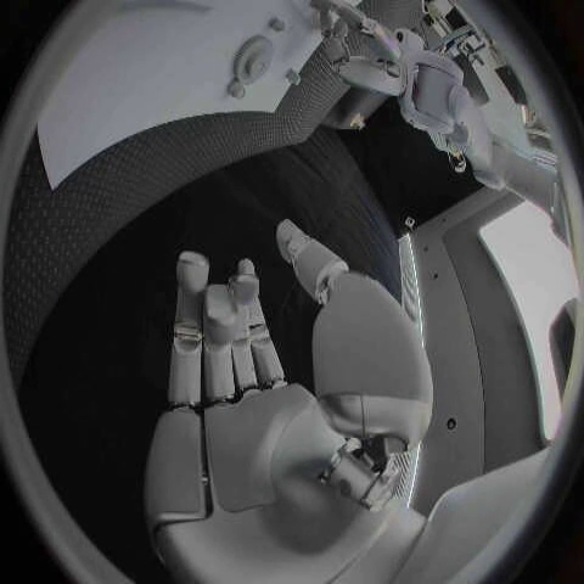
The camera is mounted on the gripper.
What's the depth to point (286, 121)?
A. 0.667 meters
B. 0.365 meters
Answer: B. 0.365 meters
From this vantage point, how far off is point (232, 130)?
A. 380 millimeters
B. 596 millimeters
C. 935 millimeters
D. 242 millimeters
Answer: D. 242 millimeters
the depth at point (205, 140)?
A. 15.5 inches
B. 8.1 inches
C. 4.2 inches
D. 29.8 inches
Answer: B. 8.1 inches
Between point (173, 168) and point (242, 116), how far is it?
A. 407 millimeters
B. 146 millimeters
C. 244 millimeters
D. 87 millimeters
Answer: B. 146 millimeters
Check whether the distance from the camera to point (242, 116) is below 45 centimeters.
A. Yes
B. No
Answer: A. Yes
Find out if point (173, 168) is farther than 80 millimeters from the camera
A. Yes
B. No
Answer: A. Yes
